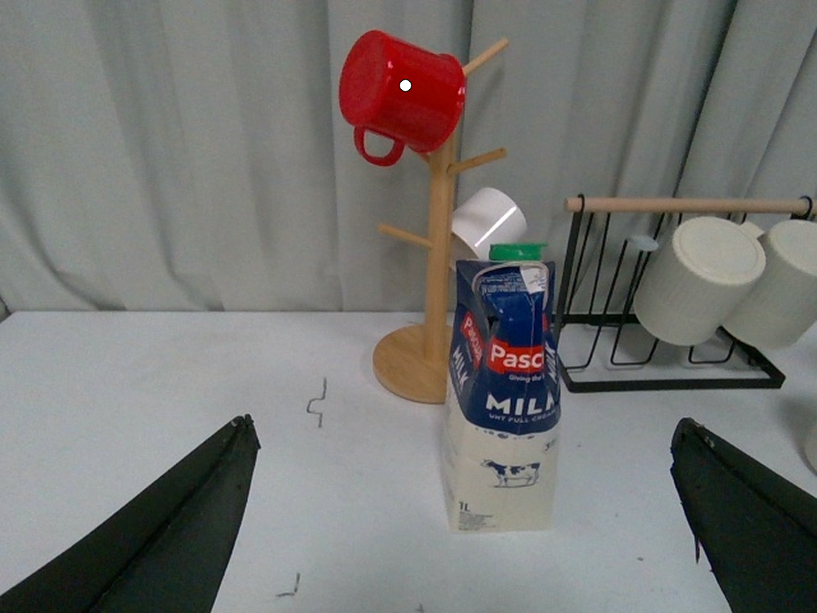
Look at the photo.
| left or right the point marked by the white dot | left |
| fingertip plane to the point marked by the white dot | 30 centimeters |
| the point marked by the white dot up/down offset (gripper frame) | up by 3 centimeters |
